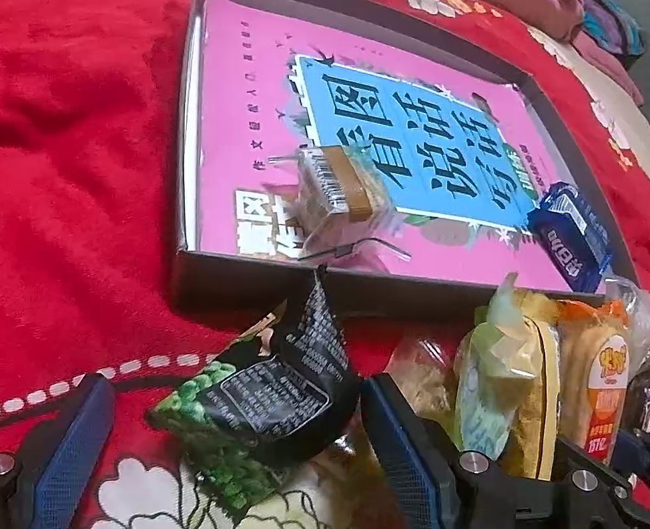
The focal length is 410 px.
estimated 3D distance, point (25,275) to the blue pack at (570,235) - 28.1 centimeters.
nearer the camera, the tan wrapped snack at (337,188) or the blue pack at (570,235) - The tan wrapped snack.
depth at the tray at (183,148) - 12.7 centimeters.
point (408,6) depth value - 33.3 centimeters.
